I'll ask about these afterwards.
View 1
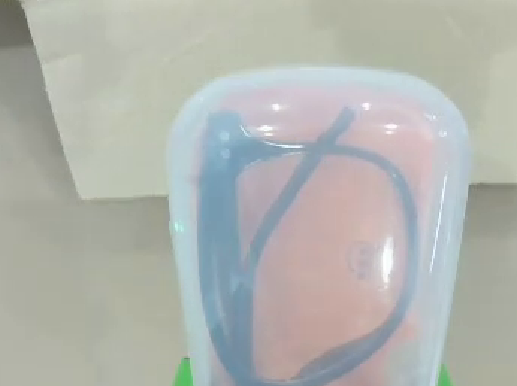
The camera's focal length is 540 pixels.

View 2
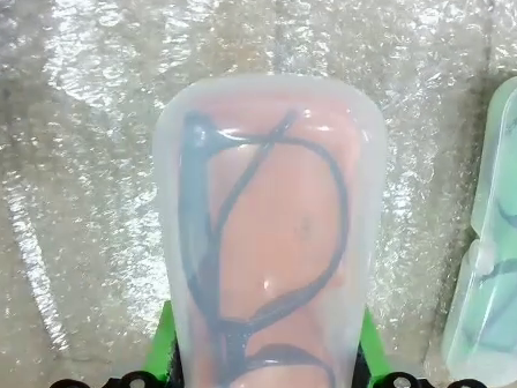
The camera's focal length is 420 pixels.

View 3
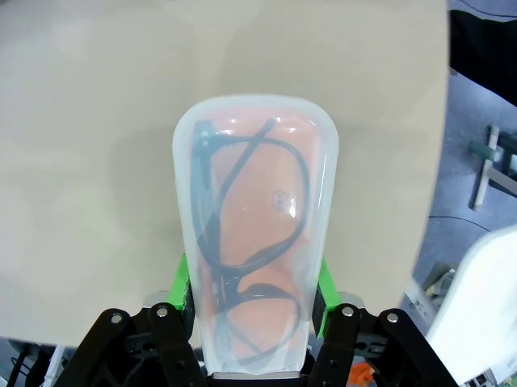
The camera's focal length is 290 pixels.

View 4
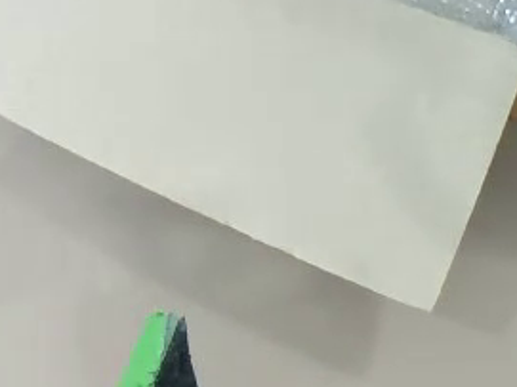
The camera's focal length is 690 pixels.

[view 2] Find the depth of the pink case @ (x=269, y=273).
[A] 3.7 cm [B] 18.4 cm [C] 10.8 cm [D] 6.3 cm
[C]
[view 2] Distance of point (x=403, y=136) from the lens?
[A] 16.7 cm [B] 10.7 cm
[A]
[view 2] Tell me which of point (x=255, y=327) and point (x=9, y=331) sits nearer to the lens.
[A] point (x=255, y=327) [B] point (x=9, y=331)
[A]
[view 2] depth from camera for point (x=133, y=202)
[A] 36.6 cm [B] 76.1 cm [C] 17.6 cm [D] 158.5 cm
[C]
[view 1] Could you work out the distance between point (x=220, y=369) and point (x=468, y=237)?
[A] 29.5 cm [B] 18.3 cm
[A]
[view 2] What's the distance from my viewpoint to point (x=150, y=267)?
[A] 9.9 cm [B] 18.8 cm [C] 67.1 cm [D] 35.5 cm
[B]
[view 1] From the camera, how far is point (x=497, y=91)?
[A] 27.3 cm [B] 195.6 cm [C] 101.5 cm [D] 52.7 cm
[A]
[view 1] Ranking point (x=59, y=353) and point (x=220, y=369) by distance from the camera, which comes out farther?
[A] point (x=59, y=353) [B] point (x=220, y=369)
[A]
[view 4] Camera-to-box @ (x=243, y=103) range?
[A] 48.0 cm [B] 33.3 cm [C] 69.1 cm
[B]
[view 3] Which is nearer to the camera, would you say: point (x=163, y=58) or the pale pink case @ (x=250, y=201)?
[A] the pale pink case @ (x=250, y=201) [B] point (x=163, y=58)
[A]
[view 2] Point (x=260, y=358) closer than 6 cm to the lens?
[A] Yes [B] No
[B]
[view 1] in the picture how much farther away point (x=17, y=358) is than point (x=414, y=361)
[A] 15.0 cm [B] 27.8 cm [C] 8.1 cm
[B]
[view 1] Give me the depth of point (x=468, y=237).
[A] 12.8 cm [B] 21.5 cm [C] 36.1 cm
[C]
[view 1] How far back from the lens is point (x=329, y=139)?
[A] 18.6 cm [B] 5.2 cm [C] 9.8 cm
[C]
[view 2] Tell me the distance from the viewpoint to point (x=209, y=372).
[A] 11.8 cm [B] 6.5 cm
[A]
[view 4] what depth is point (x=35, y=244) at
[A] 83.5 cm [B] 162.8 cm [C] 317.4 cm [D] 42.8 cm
[D]
